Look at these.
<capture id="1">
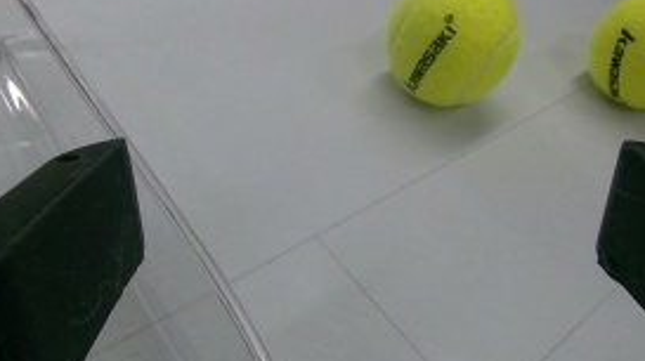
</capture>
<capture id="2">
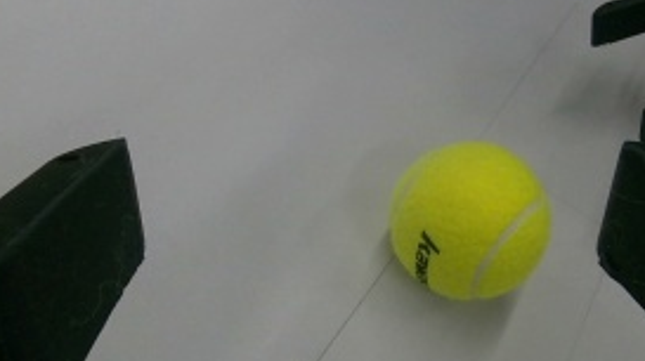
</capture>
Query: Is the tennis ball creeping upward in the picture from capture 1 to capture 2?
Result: no
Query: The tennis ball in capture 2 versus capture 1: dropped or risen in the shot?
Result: dropped
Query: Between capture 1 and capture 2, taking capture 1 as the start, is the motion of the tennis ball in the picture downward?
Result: yes
